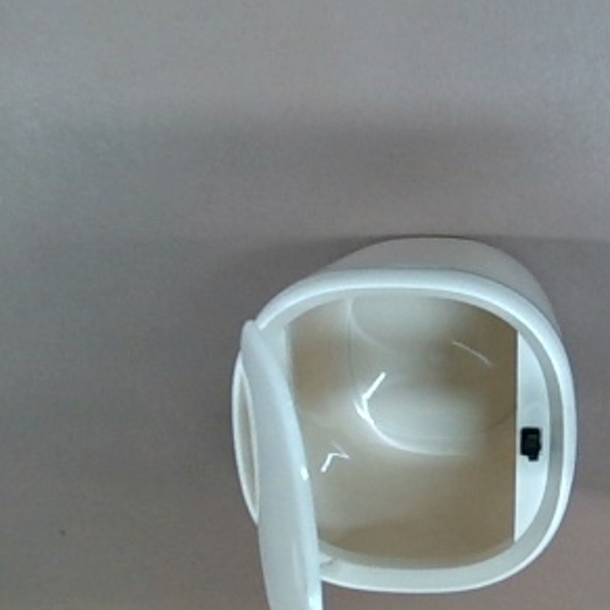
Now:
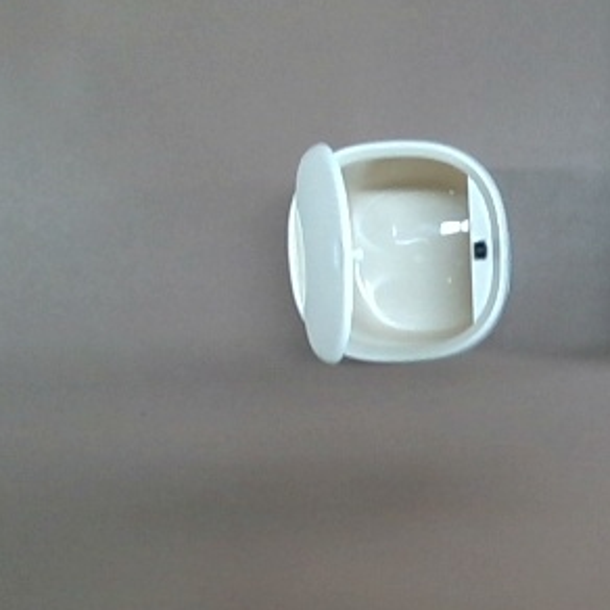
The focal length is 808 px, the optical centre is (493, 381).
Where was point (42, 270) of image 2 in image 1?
out of view
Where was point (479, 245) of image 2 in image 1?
[530, 432]
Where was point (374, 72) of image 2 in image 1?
[377, 87]
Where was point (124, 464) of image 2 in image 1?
[40, 589]
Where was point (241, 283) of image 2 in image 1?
[186, 374]
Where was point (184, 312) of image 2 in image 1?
[110, 408]
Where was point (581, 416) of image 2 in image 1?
out of view
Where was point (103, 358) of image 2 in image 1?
[3, 459]
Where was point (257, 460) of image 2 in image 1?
[213, 595]
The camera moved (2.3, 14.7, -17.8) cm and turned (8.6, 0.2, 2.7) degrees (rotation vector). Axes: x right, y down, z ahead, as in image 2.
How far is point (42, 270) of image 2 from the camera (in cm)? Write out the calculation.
Match in image 1: out of view, so can't triangulate
Estimated depth ≈ 62.2 cm
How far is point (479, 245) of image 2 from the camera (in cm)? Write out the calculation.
Match in image 1: (530, 432)
Lens distortion: small
Corrected for the turn = (530, 432) rotated by (-8.6, -0.2, -2.7) degrees = (533, 554)
Shift in y = 554 - 245 = 309 px
Pixels from centre = 554 - 381 = 173 px
Depth = (focal length × move down - pixels from centre × move ahead) / shift = (808 × 14.7 - 173 × (-17.8)) / 309 = (11877.6 - (-3079.4)) / 309 = 14957 / 309 = 48.4 cm
